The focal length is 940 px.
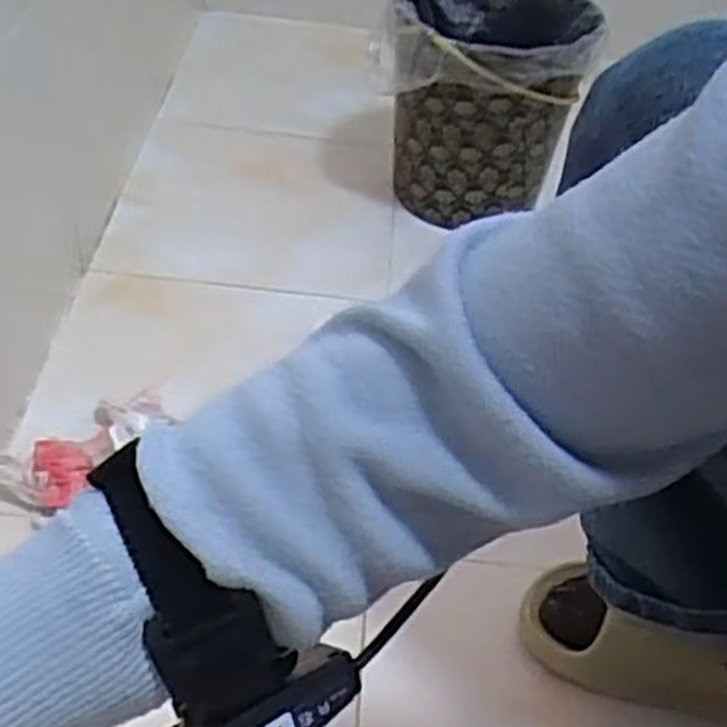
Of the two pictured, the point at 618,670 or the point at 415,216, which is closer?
the point at 618,670

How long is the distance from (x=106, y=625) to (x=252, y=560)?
47 mm

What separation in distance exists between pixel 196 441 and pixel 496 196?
0.823 m

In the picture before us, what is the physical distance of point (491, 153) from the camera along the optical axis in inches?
40.03

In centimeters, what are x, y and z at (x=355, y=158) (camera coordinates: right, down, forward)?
(-1.0, -27.0, 124.3)

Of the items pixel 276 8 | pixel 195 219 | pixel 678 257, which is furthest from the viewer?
pixel 276 8

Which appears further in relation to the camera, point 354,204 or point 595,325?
point 354,204

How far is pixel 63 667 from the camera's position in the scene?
10.90 inches

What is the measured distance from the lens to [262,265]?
112.8 centimetres

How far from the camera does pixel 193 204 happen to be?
3.598 feet

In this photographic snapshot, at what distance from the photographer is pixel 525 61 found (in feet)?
3.066

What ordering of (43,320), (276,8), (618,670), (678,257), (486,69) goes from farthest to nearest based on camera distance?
(276,8), (486,69), (43,320), (618,670), (678,257)

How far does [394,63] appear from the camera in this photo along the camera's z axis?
0.999 metres

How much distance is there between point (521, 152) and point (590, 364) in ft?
2.620

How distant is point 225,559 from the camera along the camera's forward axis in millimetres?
281

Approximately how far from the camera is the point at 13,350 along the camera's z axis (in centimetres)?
78.2

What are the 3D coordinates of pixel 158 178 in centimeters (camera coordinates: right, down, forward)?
(-23.9, -21.6, 110.3)

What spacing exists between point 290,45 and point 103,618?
1230mm

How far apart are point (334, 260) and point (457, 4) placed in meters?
0.327

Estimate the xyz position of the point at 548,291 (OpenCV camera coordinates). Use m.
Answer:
(0.053, -0.020, 0.268)

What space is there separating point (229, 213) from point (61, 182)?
25.6 cm

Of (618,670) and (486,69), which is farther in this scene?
(486,69)

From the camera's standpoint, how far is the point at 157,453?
296 mm
